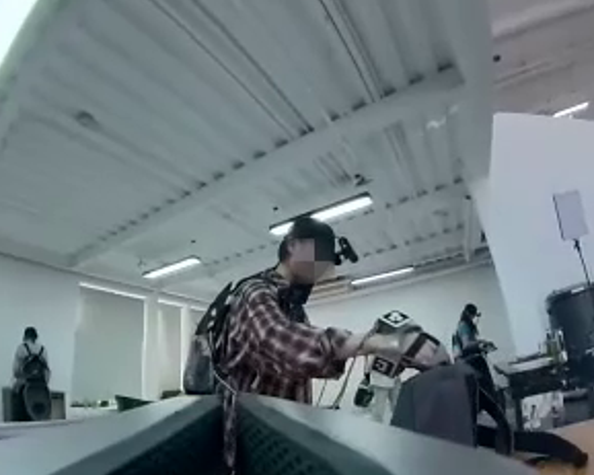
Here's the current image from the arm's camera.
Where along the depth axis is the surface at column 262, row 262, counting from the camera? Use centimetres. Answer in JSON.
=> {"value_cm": 461.4}
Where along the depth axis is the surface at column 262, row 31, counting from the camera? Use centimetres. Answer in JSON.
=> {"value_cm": 173.7}
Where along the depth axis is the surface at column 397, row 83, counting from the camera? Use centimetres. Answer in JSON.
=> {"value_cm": 230.6}
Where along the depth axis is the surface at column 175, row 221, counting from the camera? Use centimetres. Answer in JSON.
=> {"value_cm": 325.6}
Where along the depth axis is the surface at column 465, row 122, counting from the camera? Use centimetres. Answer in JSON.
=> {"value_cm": 258.0}
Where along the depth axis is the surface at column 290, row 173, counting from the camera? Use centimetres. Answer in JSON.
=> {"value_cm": 309.6}
